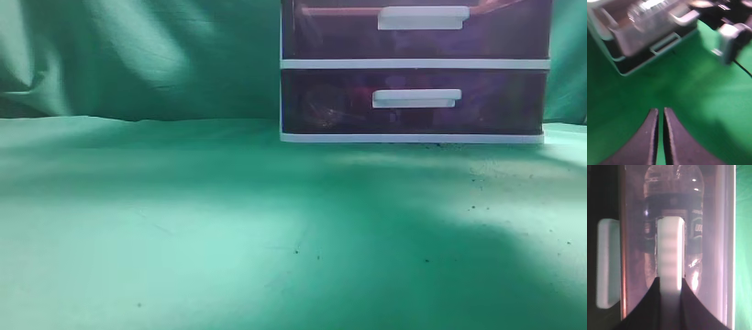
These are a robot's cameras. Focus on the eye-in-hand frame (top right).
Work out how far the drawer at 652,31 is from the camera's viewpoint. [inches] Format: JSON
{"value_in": 18}
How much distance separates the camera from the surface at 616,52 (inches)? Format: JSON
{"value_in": 18}
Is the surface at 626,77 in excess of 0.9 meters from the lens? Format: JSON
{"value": false}
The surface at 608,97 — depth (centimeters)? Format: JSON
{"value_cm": 52}
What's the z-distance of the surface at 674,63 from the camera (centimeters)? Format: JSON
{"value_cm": 58}
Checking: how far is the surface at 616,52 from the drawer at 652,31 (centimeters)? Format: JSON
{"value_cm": 11}
